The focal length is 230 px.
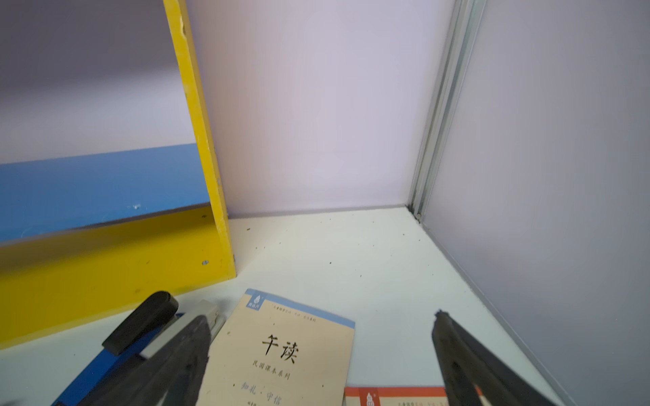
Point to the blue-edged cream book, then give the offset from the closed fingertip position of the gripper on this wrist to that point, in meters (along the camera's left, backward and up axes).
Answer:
[281,354], offset (0.042, -0.160, -0.113)

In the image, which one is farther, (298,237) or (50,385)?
(298,237)

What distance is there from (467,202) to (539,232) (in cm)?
11.1

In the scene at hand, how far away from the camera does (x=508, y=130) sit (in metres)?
0.308

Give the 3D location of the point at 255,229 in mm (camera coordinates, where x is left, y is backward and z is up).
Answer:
(121, -439, -55)

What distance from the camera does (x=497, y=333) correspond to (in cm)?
27.4

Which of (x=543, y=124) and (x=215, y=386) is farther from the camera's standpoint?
(x=543, y=124)

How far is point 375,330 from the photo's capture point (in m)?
0.278

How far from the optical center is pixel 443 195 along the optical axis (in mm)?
438

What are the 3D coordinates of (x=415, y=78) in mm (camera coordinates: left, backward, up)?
(-187, -436, 216)

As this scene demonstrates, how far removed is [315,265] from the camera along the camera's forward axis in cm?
36.4

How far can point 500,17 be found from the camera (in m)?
0.301

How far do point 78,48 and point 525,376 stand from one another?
73.1cm

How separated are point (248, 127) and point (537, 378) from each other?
0.513 m

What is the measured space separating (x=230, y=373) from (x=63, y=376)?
178mm

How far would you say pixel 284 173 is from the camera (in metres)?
0.488

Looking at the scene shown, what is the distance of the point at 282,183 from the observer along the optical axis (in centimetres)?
49.7

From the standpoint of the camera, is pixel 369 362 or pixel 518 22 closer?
pixel 369 362
